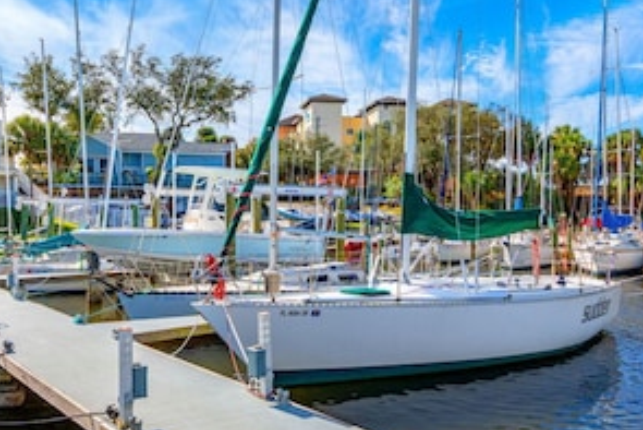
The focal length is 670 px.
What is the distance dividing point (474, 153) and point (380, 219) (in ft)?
115

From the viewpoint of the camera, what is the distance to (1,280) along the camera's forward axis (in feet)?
71.1

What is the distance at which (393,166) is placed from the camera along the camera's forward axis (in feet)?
211

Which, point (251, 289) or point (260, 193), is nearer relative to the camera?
point (251, 289)

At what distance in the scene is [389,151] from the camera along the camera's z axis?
6358 cm

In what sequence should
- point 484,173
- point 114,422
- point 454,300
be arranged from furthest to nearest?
point 484,173 > point 454,300 > point 114,422

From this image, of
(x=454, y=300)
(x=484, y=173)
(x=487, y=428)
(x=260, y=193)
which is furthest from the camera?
(x=484, y=173)

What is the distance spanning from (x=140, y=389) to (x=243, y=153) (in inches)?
1843

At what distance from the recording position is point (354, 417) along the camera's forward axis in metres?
11.5

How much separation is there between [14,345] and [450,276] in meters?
10.3

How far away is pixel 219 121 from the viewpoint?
56680 millimetres

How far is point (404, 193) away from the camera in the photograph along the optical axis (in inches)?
512

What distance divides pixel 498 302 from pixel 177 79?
144ft

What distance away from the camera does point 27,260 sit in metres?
25.2

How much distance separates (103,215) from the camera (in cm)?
2729

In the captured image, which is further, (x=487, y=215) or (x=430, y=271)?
(x=430, y=271)

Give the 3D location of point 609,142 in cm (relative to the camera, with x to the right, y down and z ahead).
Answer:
(2707, -681, 6723)

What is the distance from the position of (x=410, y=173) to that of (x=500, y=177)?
165 ft

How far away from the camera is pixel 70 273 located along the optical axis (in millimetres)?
23474

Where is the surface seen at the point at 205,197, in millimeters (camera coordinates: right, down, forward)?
(-4393, -648, 25042)

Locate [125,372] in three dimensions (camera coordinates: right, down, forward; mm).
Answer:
(-2323, 1852, 7741)

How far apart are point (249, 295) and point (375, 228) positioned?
2018 centimetres
